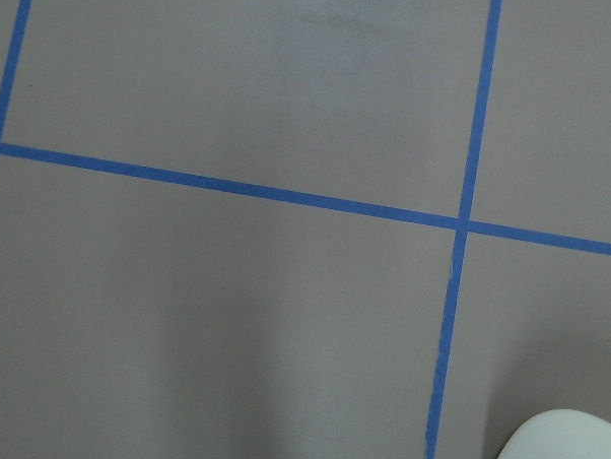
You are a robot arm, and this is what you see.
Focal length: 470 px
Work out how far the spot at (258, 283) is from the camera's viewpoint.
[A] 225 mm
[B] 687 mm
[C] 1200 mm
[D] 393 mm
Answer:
[D] 393 mm
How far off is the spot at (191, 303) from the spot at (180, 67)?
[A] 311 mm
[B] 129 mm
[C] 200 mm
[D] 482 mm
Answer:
[C] 200 mm
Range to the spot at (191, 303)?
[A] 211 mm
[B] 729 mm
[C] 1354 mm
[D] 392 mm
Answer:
[D] 392 mm
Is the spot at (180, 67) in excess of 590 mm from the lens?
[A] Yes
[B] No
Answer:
[B] No
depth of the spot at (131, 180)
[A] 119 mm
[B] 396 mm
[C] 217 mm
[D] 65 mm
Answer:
[B] 396 mm
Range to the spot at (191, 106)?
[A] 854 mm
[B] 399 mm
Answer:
[B] 399 mm
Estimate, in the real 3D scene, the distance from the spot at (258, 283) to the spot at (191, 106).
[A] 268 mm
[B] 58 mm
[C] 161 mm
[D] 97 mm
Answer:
[C] 161 mm
